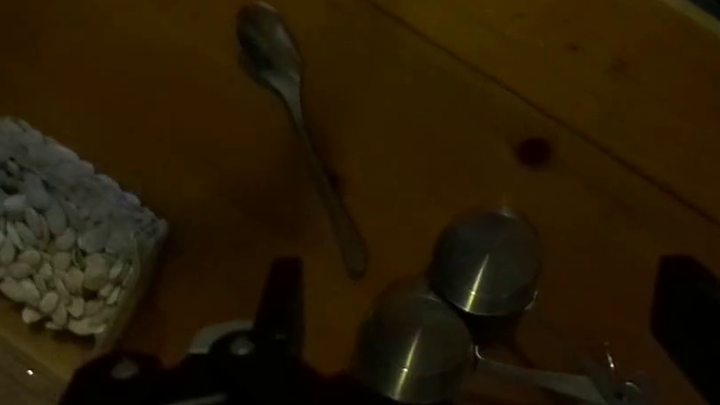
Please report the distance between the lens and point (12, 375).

I'd say 40.8 centimeters.

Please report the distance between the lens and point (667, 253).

I'd say 36.5 centimeters.

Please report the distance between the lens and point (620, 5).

I'd say 34.0 centimeters.

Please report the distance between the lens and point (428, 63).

I'd say 37.0 centimeters.

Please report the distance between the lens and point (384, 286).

I'd say 41.1 centimeters.

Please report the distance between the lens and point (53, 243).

I'd say 42.0 centimeters.

